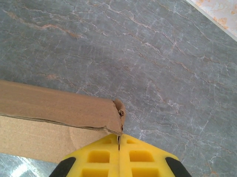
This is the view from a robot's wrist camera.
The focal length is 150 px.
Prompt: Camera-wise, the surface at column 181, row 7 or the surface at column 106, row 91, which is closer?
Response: the surface at column 106, row 91

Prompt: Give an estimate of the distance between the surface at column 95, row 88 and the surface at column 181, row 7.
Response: 11 inches

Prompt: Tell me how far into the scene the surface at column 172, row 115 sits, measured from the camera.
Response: 11 inches

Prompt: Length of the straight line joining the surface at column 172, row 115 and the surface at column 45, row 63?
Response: 11 inches

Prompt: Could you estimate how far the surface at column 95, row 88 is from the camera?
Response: 11 inches

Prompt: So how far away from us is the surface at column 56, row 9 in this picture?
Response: 12 inches

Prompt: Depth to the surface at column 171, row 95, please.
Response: 12 inches

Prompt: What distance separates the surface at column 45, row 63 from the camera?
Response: 11 inches

